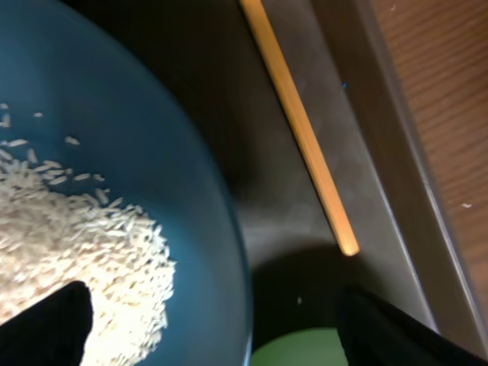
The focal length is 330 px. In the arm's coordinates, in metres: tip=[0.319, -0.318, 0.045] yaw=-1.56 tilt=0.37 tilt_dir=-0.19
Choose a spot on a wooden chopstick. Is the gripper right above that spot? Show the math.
Wooden chopstick: at (319, 176)
Spot straight below the gripper: (203, 257)
Error right in the image: about 0.049 m
Error up in the image: about 0.032 m
Image right, in the arm's axes = (cos(yaw), sin(yaw)) = (cos(-1.56), sin(-1.56)) = (0.011, -1.000)
Image up, in the arm's axes = (-sin(yaw), cos(yaw)) = (1.000, 0.011)
Move = error right * image right + error up * image up = 0.049 * (0.011, -1.000) + 0.032 * (1.000, 0.011) = (0.033, -0.049) m
New position = tip + move = (0.319, -0.318) + (0.033, -0.049) = (0.352, -0.367) m
Distance to move = sqrt(0.033^2 + (-0.049)^2) = 0.059 m
Lined up (within 0.02 m)? 0.059 >= 0.02, so no
